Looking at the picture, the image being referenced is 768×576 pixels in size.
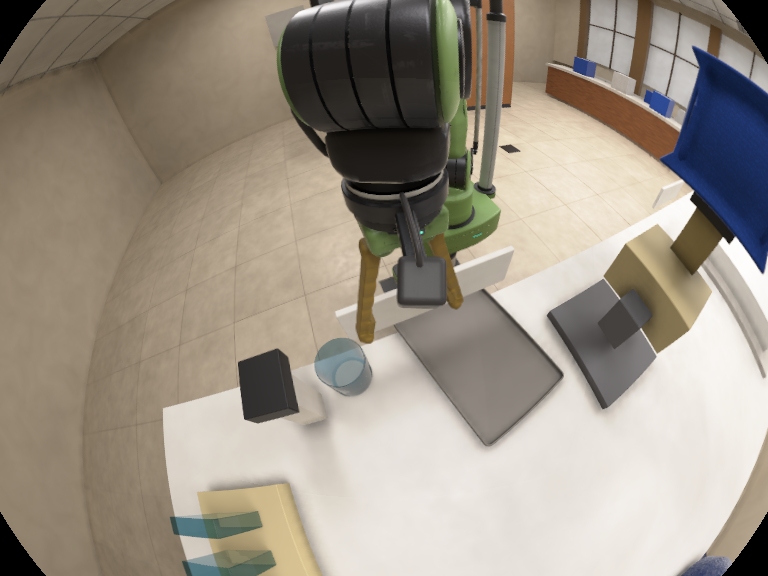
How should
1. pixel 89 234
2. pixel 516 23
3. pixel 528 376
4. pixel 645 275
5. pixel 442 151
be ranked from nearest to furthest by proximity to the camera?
pixel 442 151 < pixel 645 275 < pixel 528 376 < pixel 89 234 < pixel 516 23

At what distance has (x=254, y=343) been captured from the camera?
164.1 cm

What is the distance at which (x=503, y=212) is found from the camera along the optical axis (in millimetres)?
2035

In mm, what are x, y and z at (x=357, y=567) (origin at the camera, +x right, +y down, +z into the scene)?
(-53, 555, 321)

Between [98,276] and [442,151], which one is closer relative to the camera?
[442,151]

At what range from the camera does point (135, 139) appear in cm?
316.9

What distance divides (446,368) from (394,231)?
1.516 ft

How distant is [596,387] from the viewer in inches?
17.26

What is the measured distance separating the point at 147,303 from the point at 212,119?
157.26 inches

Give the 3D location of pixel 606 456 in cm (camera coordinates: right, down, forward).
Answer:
(49.0, 37.1, 35.9)

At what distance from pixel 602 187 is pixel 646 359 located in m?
2.78

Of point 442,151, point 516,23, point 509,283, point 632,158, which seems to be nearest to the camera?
point 442,151

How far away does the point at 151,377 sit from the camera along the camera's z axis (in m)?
1.56

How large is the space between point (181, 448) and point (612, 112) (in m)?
6.61

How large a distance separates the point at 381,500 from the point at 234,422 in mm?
391

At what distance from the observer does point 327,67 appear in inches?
3.14

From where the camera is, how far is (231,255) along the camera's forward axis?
220.5 cm

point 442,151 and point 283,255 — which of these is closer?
point 442,151

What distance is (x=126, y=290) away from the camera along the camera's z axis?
2277 mm

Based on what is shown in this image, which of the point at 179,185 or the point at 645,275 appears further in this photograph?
the point at 179,185

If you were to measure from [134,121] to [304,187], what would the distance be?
4692mm

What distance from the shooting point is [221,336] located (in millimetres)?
1707

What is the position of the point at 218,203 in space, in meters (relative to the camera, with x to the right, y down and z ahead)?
(-2.125, -1.085, 2.869)
